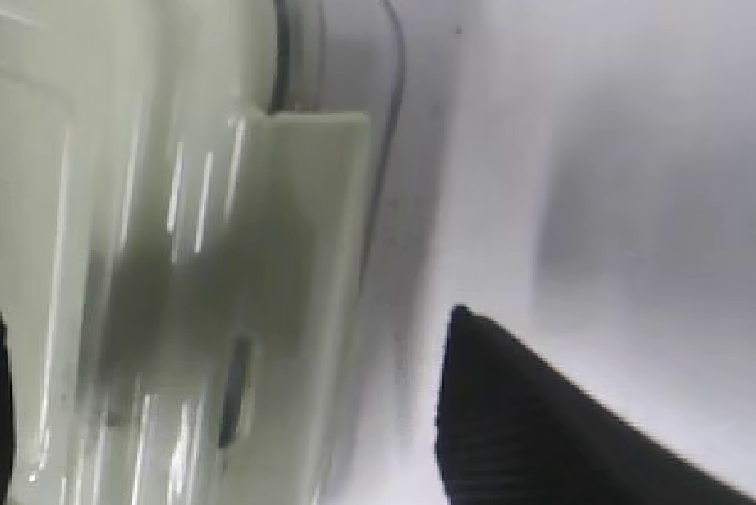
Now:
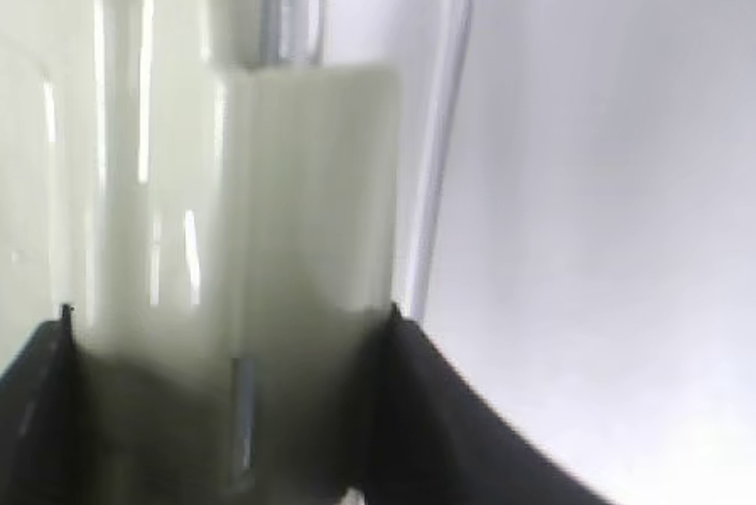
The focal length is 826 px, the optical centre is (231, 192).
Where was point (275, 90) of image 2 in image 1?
moved
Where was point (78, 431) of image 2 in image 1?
on the gripper
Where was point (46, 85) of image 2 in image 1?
moved
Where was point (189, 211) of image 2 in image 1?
moved
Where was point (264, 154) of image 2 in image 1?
moved
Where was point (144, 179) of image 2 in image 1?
moved
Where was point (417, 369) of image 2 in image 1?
on the gripper
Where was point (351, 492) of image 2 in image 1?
on the gripper
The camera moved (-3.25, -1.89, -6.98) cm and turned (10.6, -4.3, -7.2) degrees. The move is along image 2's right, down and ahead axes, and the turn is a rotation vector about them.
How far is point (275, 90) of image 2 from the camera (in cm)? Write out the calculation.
Match in image 1: it moved, so can't triangulate
Depth by eye ≈ 9.5 cm
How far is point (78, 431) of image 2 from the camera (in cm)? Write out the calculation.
Match in image 1: it moves with the camera, so can't triangulate
Depth by eye ≈ 10.2 cm
